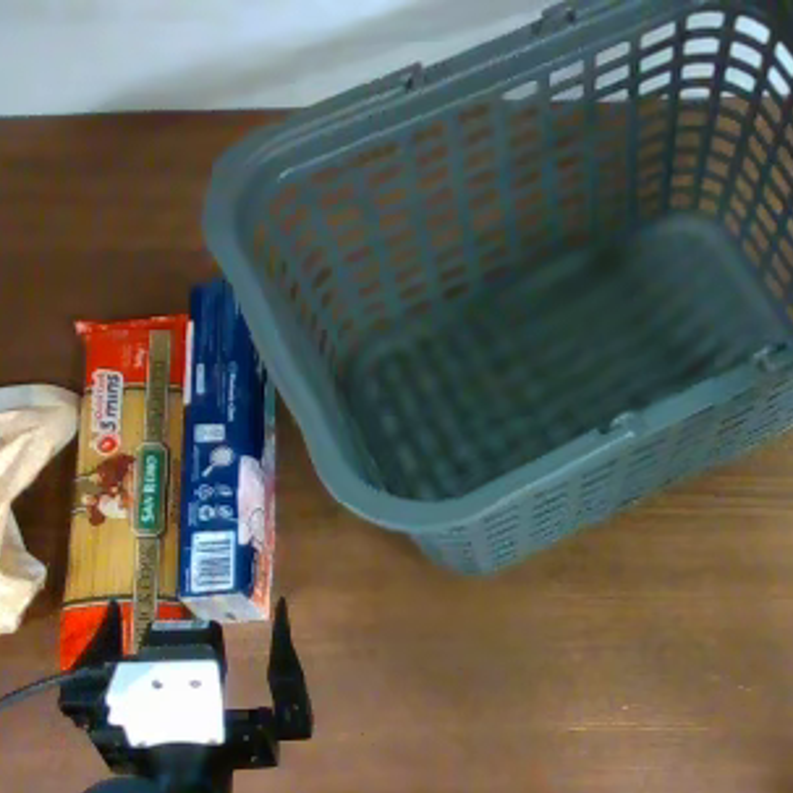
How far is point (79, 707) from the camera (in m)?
0.706
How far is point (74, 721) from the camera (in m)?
0.719
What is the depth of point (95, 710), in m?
0.695
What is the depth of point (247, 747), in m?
0.722
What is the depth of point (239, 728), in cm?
70.1
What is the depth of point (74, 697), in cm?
69.9
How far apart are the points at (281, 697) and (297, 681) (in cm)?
2.0
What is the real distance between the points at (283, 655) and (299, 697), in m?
0.027
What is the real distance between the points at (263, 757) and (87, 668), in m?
0.118
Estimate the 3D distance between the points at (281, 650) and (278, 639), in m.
0.010
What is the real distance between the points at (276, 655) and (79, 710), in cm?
11.8
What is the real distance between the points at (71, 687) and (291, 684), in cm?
12.7
